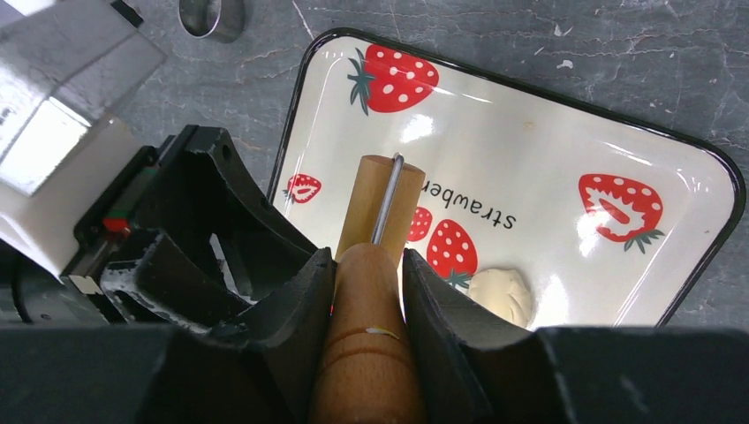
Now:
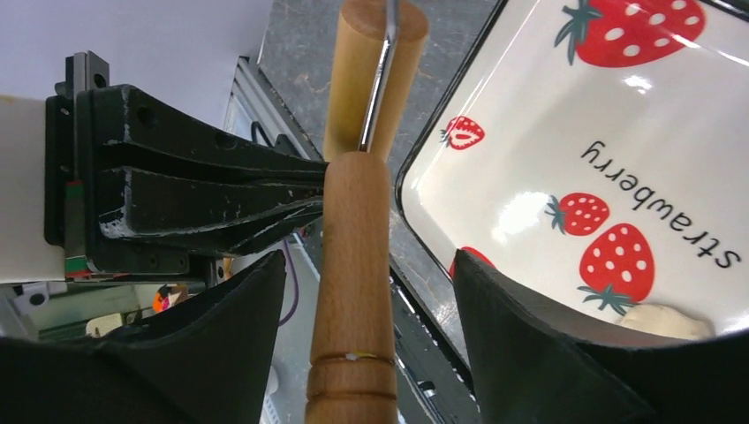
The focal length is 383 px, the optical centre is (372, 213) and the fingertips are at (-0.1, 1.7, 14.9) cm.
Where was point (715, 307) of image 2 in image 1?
[516, 256]
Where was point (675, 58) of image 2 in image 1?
[430, 98]
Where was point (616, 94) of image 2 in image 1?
[405, 129]
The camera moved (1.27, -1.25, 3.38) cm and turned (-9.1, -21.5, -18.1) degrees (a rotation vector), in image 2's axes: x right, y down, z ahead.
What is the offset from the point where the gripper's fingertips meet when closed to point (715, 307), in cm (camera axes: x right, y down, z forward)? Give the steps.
Match in image 1: (516, 256)
Lens distortion: small
Corrected for the turn = (516, 256) rotated by (9.1, 21.5, 18.1) degrees = (693, 277)
Disparity in y = 277 - 307 = -30 px
Pixels from centre = 277 - 213 = 64 px
Depth = (focal length * move down - pixels from centre * move ahead) / disparity = (383 * (-1.25) - 64 * 3.38) / (-30) = (-478.75 - 216.32) / (-30) = -695.07 / (-30) = 23.2 cm
Right of the camera ≈ 21.1 cm
Down from the camera ≈ 5.8 cm
From the fingertips = (right, down, depth) - fingertips = (21.1, 5.8, 23.2) - (-0.1, 1.7, 14.9) = (21.2, 4.1, 8.3) cm
Would the fingertips close on that exact spot? no
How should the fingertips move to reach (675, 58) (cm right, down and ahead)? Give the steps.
Match in image 1: (430, 98)
Lens distortion: small, but there's too little parallax to triangulate reliably
Estimated depth ≈ 22.9 cm
Right of the camera ≈ 18.3 cm
Down from the camera ≈ -9.4 cm
From the fingertips = (right, down, depth) - fingertips = (18.3, -9.4, 22.9) - (-0.1, 1.7, 14.9) = (18.4, -11.1, 8.0) cm
Would the fingertips close on that exact spot? no
